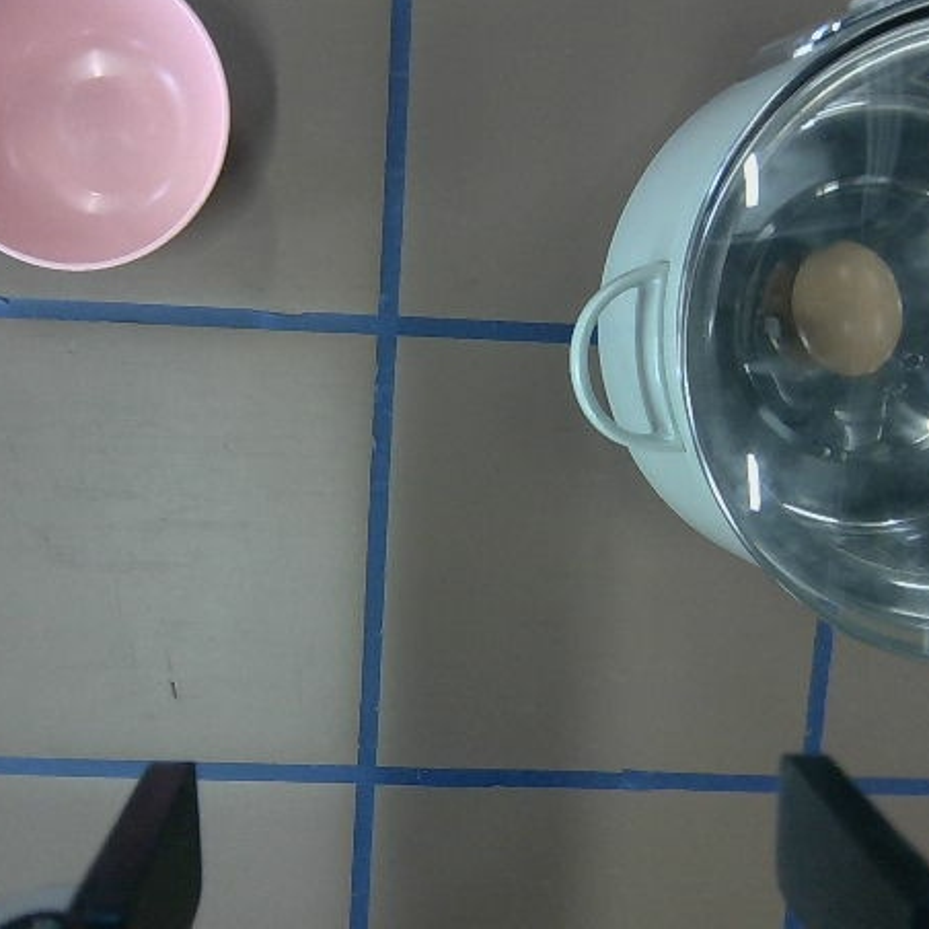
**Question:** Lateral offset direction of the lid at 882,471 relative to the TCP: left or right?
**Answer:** right

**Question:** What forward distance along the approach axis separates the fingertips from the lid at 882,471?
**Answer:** 28.0 cm

